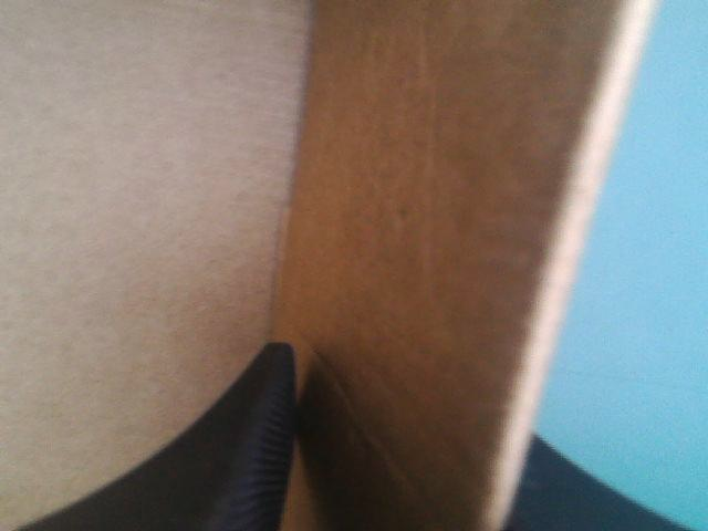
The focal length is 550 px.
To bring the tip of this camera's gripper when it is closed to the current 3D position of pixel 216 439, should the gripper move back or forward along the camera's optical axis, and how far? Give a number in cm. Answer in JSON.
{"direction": "back", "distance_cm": 4.2}

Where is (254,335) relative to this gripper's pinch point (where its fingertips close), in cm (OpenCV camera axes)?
(-3.0, -0.4, 3.7)

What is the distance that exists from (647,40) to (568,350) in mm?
93

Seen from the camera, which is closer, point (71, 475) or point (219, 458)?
point (219, 458)

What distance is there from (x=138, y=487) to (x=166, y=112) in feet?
0.36

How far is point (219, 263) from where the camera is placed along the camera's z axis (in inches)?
6.16

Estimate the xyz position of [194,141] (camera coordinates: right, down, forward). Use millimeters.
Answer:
(-44, -28, 153)

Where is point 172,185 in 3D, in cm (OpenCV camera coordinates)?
(-5.1, -1.5, 15.3)

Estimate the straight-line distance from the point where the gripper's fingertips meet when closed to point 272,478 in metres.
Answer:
0.03

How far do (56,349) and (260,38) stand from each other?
10.4 centimetres

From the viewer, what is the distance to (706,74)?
0.16 m

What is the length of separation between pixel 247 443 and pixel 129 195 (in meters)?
0.10

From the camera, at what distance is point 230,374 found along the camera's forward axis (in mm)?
160

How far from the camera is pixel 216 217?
155 mm

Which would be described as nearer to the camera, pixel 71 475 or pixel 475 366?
pixel 475 366

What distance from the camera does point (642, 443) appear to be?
0.17m

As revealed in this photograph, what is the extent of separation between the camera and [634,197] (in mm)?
164

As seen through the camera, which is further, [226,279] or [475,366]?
[226,279]

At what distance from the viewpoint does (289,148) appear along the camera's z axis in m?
0.15

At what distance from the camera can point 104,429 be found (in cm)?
15.8

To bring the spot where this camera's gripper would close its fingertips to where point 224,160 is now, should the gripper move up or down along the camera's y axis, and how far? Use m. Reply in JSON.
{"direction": "up", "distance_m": 0.054}

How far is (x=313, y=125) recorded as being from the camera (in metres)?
0.14

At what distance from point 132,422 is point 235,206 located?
0.07 meters

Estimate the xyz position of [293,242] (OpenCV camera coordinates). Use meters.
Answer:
(-0.016, 0.001, 0.149)

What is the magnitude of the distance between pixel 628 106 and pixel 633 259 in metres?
0.04
